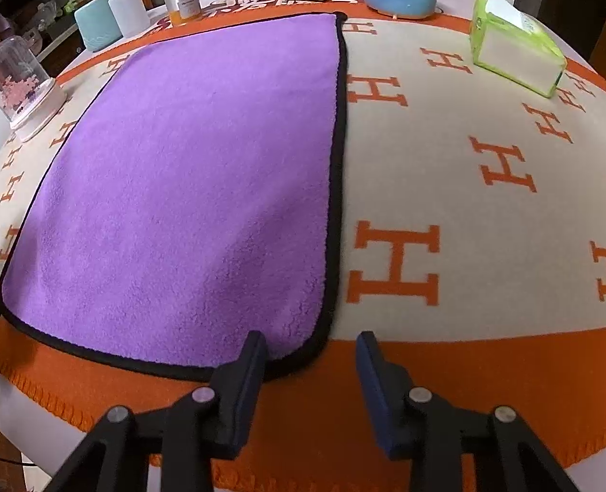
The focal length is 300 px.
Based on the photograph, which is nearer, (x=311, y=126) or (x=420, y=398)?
(x=420, y=398)

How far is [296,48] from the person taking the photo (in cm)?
24.0

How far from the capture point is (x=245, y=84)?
0.217 meters

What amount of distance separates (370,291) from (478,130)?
6.11 inches

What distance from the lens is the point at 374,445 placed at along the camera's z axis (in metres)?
0.103

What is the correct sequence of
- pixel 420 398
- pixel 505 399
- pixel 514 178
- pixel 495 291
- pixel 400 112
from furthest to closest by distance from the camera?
1. pixel 400 112
2. pixel 514 178
3. pixel 495 291
4. pixel 505 399
5. pixel 420 398

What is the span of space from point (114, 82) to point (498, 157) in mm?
414

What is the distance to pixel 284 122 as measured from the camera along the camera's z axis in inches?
7.44

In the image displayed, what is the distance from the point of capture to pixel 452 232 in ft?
0.477

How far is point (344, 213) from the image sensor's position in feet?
0.512

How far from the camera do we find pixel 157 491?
0.096m

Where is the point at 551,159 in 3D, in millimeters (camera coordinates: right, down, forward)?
(199, -74, 166)

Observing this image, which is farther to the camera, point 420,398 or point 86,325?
point 86,325

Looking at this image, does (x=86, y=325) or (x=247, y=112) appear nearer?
(x=86, y=325)

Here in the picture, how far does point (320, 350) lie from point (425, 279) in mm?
62

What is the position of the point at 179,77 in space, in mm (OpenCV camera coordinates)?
(-124, -171, 241)

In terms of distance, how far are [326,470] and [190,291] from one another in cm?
10.8

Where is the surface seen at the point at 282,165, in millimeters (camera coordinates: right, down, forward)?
(-13, -48, 170)

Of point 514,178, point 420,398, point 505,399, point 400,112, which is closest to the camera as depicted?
point 420,398

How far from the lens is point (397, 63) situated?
0.227m

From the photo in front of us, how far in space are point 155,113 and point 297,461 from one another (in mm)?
270

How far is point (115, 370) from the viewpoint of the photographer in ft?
0.414

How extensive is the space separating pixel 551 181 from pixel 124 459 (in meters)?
0.270
